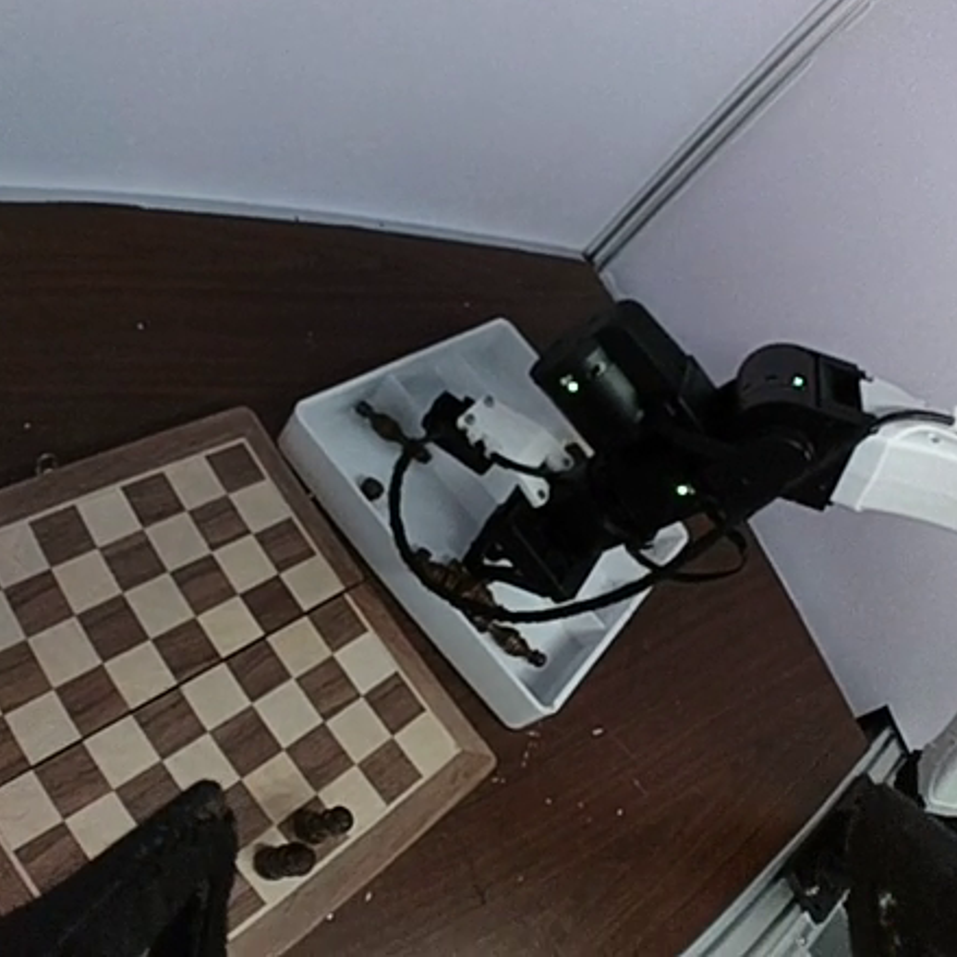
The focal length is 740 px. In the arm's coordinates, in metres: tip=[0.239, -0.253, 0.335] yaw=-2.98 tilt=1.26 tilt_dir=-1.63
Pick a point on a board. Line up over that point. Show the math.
Board: at (136, 624)
Where the gripper would land: (175, 925)
Offset right in the image ≈ -0.058 m
Offset up in the image ≈ 0.147 m
Image right, in the arm's axes = (cos(yaw), sin(yaw)) = (cos(-2.98), sin(-2.98)) = (-0.987, -0.161)
Image up, in the arm's axes = (-sin(yaw), cos(yaw)) = (0.161, -0.987)
Move = offset right · image right + offset up · image up = -0.058 · (-0.987, -0.161) + 0.147 · (0.161, -0.987) = (0.081, -0.136) m
Target = tip + move = (0.239, -0.253) + (0.081, -0.136) = (0.320, -0.389) m
Distance to move = √(0.081² + (-0.136)²) = 0.158 m
Lined up before the move (within 0.02 m)? 0.158 ≥ 0.02, so no
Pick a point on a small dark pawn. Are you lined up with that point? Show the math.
Small dark pawn: at (277, 859)
Where the gripper would land: (175, 925)
Offset right in the image ≈ 0.037 m
Offset up in the image ≈ 0.041 m
Image right, in the arm's axes = (cos(yaw), sin(yaw)) = (cos(-2.98), sin(-2.98)) = (-0.987, -0.161)
Image up, in the arm's axes = (-sin(yaw), cos(yaw)) = (0.161, -0.987)
Move = offset right · image right + offset up · image up = 0.037 · (-0.987, -0.161) + 0.041 · (0.161, -0.987) = (-0.030, -0.046) m
Target = tip + move = (0.239, -0.253) + (-0.030, -0.046) = (0.209, -0.299) m
Distance to move = √((-0.030)² + (-0.046)²) = 0.055 m
Lined up (within 0.02 m)? 0.055 ≥ 0.02, so no
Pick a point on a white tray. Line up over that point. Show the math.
White tray: at (315, 439)
Where the gripper would land: (175, 925)
Offset right in the image ≈ 0.007 m
Offset up in the image ≈ 0.309 m
Image right, in the arm's axes = (cos(yaw), sin(yaw)) = (cos(-2.98), sin(-2.98)) = (-0.987, -0.161)
Image up, in the arm's axes = (-sin(yaw), cos(yaw)) = (0.161, -0.987)
Move = offset right · image right + offset up · image up = 0.007 · (-0.987, -0.161) + 0.309 · (0.161, -0.987) = (0.043, -0.306) m
Target = tip + move = (0.239, -0.253) + (0.043, -0.306) = (0.282, -0.559) m
Distance to move = √(0.043² + (-0.306)²) = 0.309 m
Lined up before the move (within 0.02 m)? 0.309 ≥ 0.02, so no
